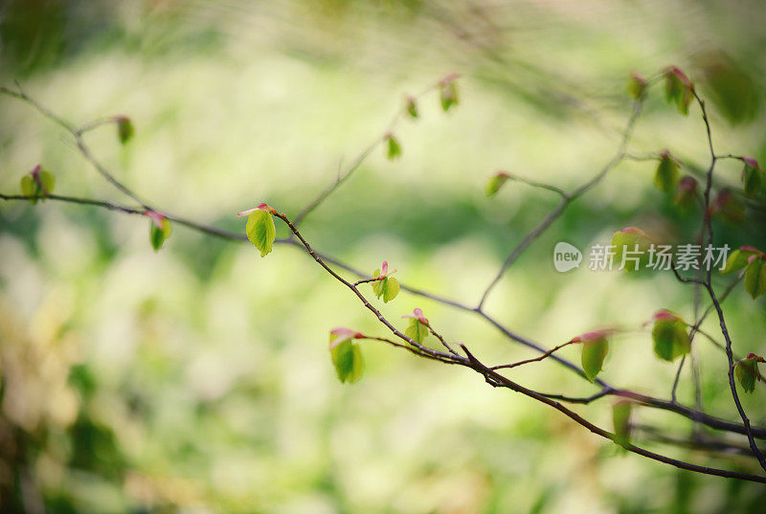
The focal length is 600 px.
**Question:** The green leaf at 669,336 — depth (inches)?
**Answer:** 11.2 in

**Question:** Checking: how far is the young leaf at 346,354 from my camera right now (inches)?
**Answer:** 11.5 in

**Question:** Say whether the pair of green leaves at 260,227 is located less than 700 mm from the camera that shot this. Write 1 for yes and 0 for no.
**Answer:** 1

